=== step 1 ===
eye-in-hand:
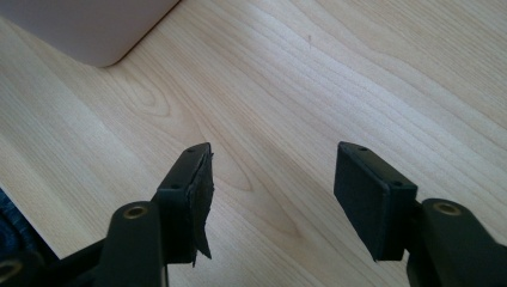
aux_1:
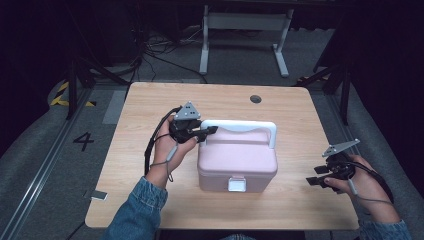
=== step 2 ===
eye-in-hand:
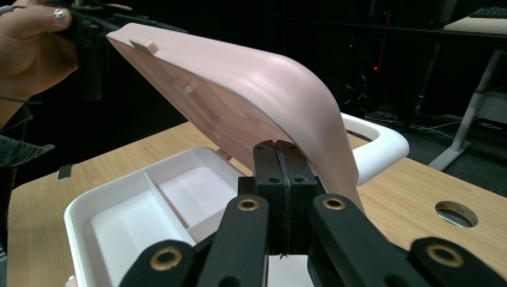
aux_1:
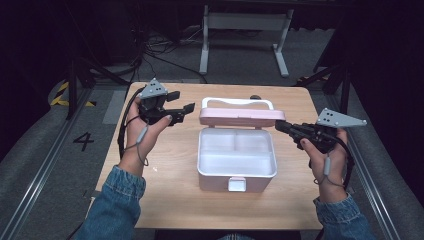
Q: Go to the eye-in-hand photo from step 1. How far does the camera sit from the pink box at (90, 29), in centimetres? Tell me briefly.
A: The pink box at (90, 29) sits about 15.4 cm away.
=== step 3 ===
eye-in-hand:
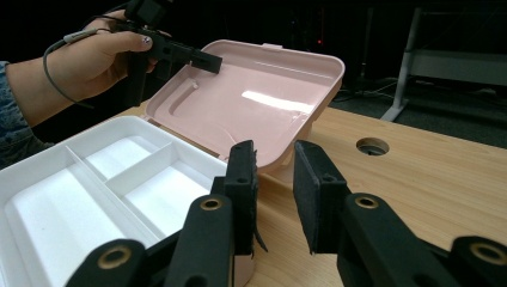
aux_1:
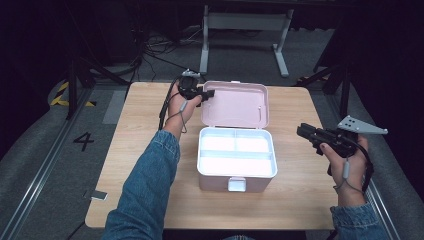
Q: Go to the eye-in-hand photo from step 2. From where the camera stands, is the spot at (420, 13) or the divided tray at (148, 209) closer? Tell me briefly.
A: That would be the divided tray at (148, 209).
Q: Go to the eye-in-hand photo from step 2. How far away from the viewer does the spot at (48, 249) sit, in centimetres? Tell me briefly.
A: Estimated at 36.3 cm.
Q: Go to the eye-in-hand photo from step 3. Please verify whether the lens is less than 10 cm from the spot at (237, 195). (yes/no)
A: Yes.
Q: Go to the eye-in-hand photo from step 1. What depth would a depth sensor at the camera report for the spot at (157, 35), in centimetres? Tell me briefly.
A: It's about 18.9 cm away.
